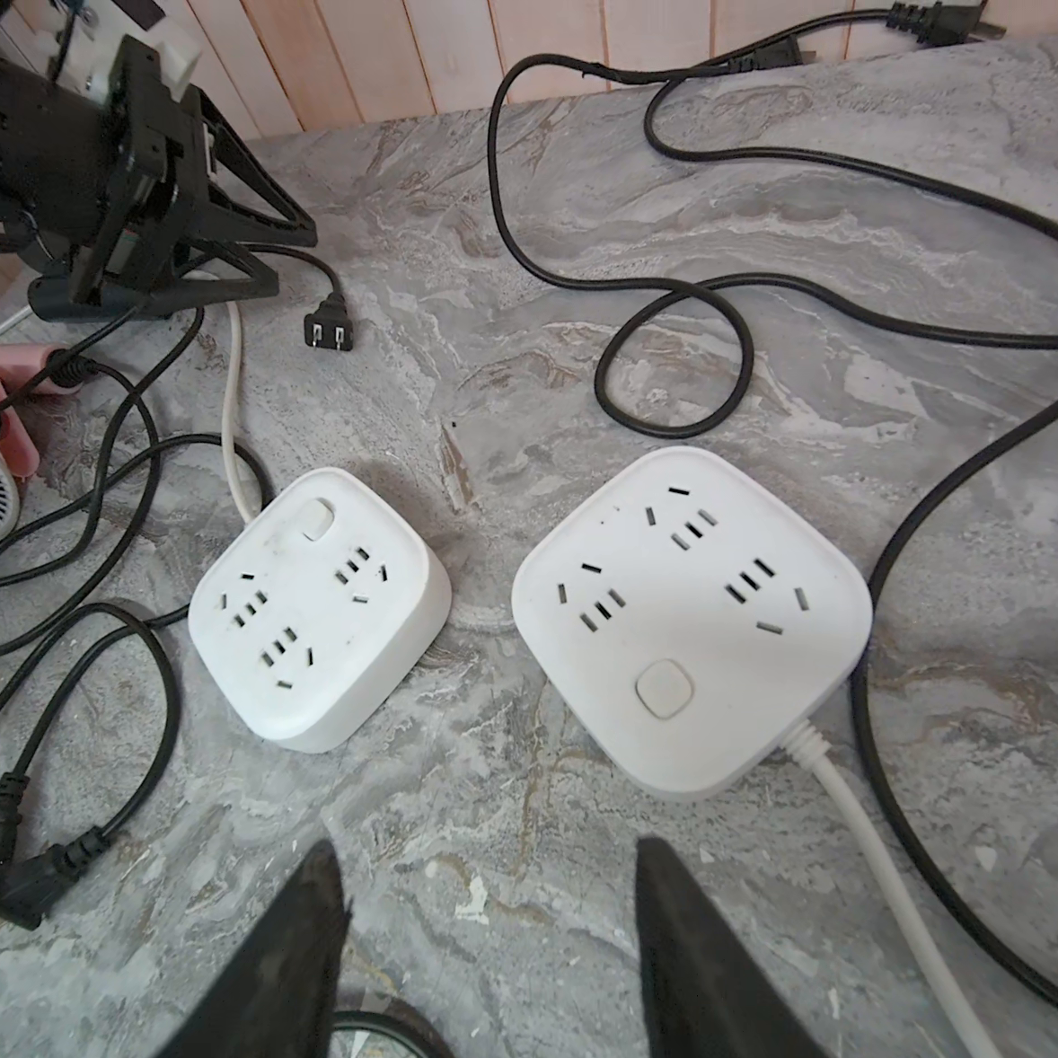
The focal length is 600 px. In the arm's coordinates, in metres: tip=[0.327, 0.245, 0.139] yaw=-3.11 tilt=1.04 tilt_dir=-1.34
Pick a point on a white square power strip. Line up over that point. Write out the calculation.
White square power strip: at (321, 603)
Spot straight below the gripper: (616, 903)
Gap right in the picture ≈ -0.107 m
Gap up in the picture ≈ 0.099 m
Picture right, in the arm's axes = (cos(yaw), sin(yaw)) = (cos(-3.11), sin(-3.11)) = (-1.000, -0.032)
Picture up, in the arm's axes = (-sin(yaw), cos(yaw)) = (0.032, -1.000)
Move = gap right * picture right + gap up * picture up = -0.107 * (-1.000, -0.032) + 0.099 * (0.032, -1.000) = (0.110, -0.096) m
Target = tip + move = (0.327, 0.245) + (0.110, -0.096) = (0.437, 0.149) m
Length of the move = sqrt(0.110^2 + (-0.096)^2) = 0.146 m
Lined up before moving (within 0.02 m)? 0.146 >= 0.02, so no
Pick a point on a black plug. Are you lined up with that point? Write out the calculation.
Black plug: at (27, 885)
Spot straight below the gripper: (616, 903)
Gap right in the picture ≈ -0.234 m
Gap up in the picture ≈ 0.004 m
Picture right, in the arm's axes = (cos(yaw), sin(yaw)) = (cos(-3.11), sin(-3.11)) = (-1.000, -0.032)
Picture up, in the arm's axes = (-sin(yaw), cos(yaw)) = (0.032, -1.000)
Move = gap right * picture right + gap up * picture up = -0.234 * (-1.000, -0.032) + 0.004 * (0.032, -1.000) = (0.234, 0.003) m
Target = tip + move = (0.327, 0.245) + (0.234, 0.003) = (0.561, 0.248) m
Length of the move = sqrt(0.234^2 + 0.003^2) = 0.234 m
Lined up (within 0.02 m)? 0.234 >= 0.02, so no
